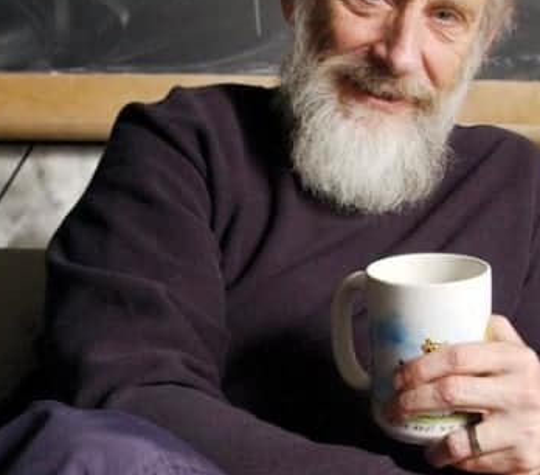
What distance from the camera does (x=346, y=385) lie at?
3.60 ft

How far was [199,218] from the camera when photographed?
1.07 m

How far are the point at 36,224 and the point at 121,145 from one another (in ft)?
2.13

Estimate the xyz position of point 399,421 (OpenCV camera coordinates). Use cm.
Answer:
(11, 15, 85)

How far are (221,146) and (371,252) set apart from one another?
8.0 inches

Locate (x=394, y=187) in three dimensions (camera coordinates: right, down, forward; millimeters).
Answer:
(138, -56, 1135)

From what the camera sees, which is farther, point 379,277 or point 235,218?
point 235,218

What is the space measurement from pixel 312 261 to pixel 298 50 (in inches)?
9.8

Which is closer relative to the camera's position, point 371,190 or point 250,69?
point 371,190

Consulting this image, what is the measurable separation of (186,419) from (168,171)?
0.29 m

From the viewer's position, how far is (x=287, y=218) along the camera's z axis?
3.70ft

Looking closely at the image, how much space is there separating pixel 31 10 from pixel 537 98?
0.87 meters

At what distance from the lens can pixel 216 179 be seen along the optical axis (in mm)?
1109

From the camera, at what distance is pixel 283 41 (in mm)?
1737

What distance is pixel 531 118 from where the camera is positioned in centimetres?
178

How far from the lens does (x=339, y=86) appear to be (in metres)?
1.16

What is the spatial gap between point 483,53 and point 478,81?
1.59 ft

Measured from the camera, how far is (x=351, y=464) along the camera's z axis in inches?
32.9

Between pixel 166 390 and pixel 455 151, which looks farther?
pixel 455 151

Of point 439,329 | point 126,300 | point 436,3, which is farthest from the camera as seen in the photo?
point 436,3

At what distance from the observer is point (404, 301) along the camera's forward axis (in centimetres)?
81

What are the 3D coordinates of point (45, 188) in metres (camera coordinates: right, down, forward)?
(-0.37, -0.08, 1.71)

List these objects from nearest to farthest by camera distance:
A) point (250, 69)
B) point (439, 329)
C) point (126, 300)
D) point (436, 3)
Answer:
1. point (439, 329)
2. point (126, 300)
3. point (436, 3)
4. point (250, 69)
